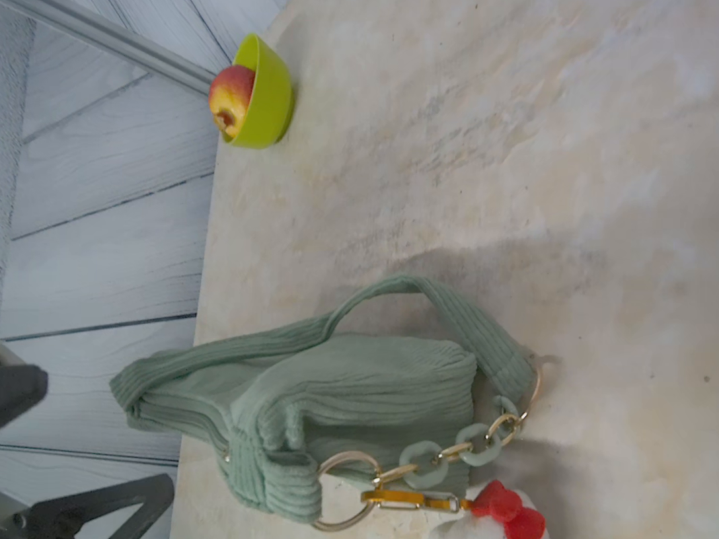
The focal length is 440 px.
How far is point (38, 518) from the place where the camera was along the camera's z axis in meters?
0.230

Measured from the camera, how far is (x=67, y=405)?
26.60 inches

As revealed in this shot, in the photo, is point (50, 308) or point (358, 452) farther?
point (50, 308)

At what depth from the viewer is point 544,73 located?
24.5cm

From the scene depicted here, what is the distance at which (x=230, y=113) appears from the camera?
0.503 metres

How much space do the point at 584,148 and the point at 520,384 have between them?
0.371 ft

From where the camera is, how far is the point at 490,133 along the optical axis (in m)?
0.270

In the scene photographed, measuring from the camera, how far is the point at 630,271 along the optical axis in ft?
0.586

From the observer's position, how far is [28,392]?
0.184 m

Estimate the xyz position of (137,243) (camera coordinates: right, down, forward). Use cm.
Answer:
(-31.8, -2.8, 73.3)

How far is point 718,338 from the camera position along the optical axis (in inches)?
5.70

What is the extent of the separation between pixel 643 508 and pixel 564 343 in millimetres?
74

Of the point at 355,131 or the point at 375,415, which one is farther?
the point at 355,131

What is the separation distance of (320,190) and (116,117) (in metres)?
0.444

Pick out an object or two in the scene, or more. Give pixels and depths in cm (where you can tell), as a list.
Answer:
- gold clasp (410,504)
- bag (355,395): 19.2 cm

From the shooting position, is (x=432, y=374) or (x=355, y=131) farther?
(x=355, y=131)

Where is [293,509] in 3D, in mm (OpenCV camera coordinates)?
(-24, 83, 161)

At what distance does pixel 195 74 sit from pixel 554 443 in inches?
29.51
